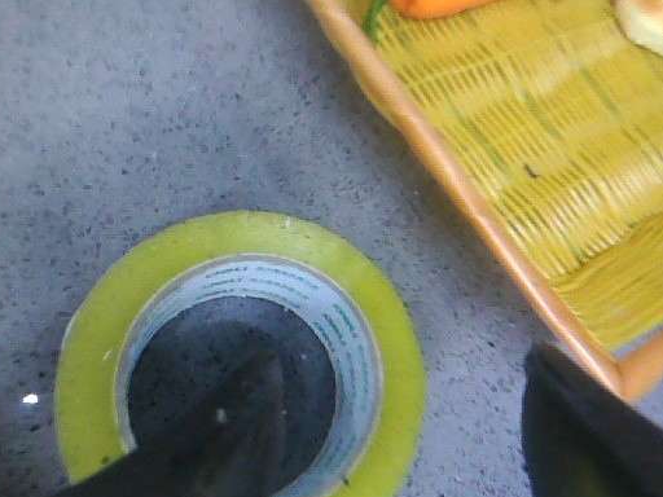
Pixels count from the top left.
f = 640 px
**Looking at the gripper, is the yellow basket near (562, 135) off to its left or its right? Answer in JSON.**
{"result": "right"}

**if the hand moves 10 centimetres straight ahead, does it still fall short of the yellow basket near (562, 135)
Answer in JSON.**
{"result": true}

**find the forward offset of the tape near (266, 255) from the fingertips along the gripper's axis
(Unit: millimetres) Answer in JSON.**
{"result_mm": 100}

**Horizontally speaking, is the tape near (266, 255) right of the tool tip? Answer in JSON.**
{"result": false}

